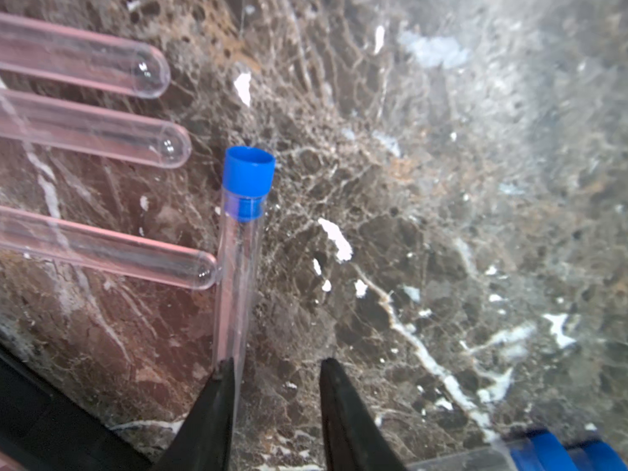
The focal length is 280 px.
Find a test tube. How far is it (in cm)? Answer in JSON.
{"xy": [59, 55], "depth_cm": 8.9}
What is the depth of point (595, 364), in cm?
11.3
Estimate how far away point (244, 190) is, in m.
0.090
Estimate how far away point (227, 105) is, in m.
0.090
